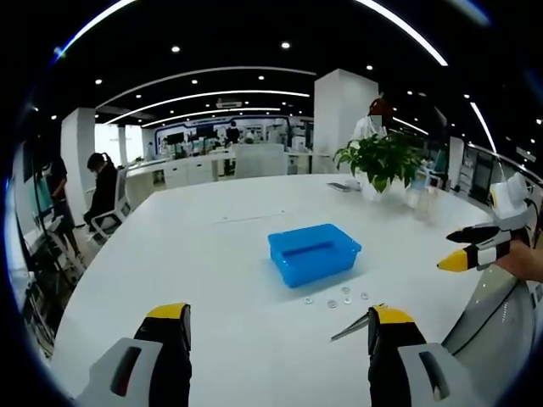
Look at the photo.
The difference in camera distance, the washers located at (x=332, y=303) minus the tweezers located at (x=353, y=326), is five centimetres.
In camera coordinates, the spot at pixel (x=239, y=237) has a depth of forty-seven centimetres.
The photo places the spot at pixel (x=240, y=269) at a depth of thirty-six centimetres.
